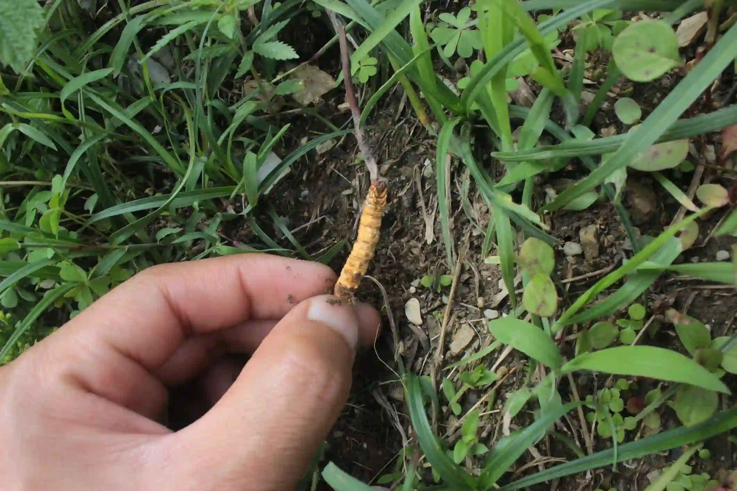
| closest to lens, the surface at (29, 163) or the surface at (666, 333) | The surface at (666, 333) |
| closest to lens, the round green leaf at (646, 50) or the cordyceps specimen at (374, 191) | The round green leaf |
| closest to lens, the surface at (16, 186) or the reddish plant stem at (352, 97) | The reddish plant stem at (352, 97) |
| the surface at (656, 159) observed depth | 16.8 cm |
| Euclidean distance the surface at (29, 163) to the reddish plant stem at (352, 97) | 13.1 cm |
